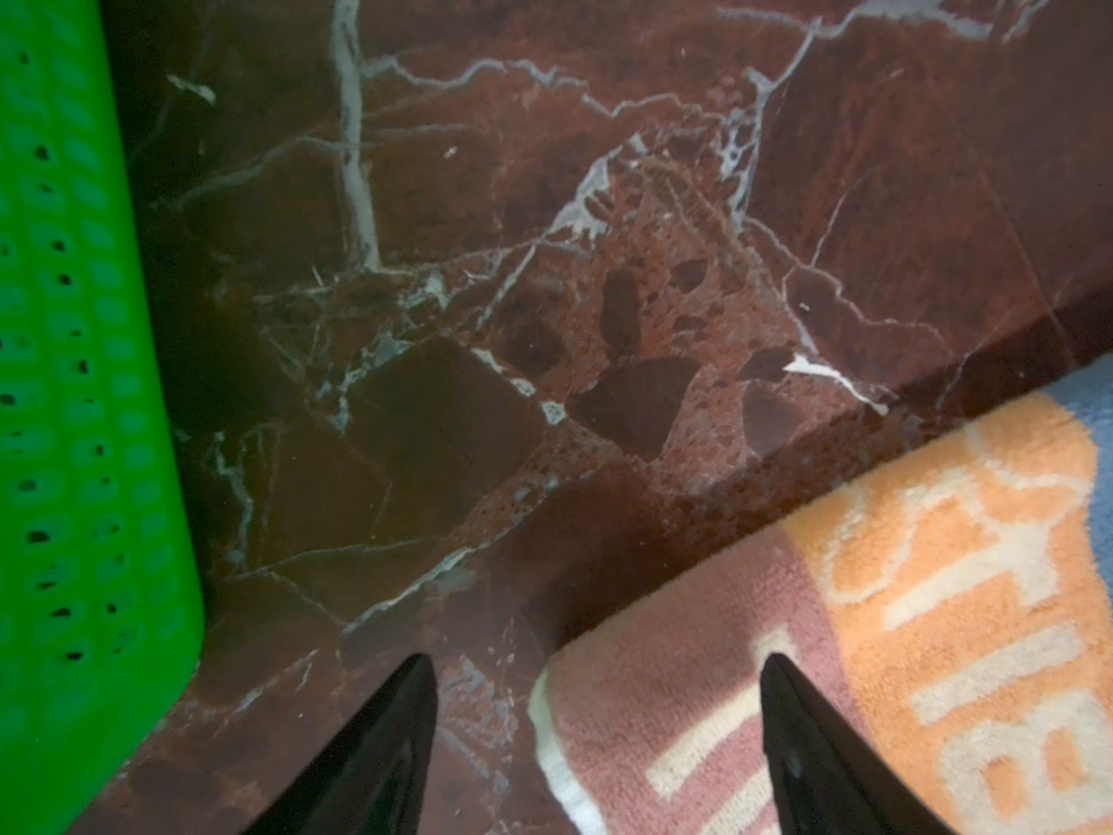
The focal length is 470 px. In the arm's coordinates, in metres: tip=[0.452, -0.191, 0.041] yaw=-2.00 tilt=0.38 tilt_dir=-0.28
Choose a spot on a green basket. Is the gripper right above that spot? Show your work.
Green basket: at (66, 578)
Going straight down, the gripper lands at: (599, 643)
Error right in the image ≈ -0.094 m
Error up in the image ≈ 0.024 m
Image right, in the arm's axes = (cos(yaw), sin(yaw)) = (cos(-2.00), sin(-2.00)) = (-0.416, -0.909)
Image up, in the arm's axes = (-sin(yaw), cos(yaw)) = (0.909, -0.416)
Move = error right × image right + error up × image up = -0.094 × (-0.416, -0.909) + 0.024 × (0.909, -0.416) = (0.061, 0.075) m
New position = tip + move = (0.452, -0.191) + (0.061, 0.075) = (0.513, -0.116) m
Length of the move = √(0.061² + 0.075²) = 0.097 m
Lined up (within 0.02 m)? 0.097 ≥ 0.02, so no
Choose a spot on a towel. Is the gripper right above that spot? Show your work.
Towel: at (1016, 598)
Going straight down, the gripper lands at: (599, 643)
Error right in the image ≈ 0.101 m
Error up in the image ≈ 0.008 m
Image right, in the arm's axes = (cos(yaw), sin(yaw)) = (cos(-2.00), sin(-2.00)) = (-0.416, -0.909)
Image up, in the arm's axes = (-sin(yaw), cos(yaw)) = (0.909, -0.416)
Move = error right × image right + error up × image up = 0.101 × (-0.416, -0.909) + 0.008 × (0.909, -0.416) = (-0.035, -0.095) m
New position = tip + move = (0.452, -0.191) + (-0.035, -0.095) = (0.417, -0.286) m
Length of the move = √((-0.035)² + (-0.095)²) = 0.101 m
Lined up (within 0.02 m)? 0.101 ≥ 0.02, so no
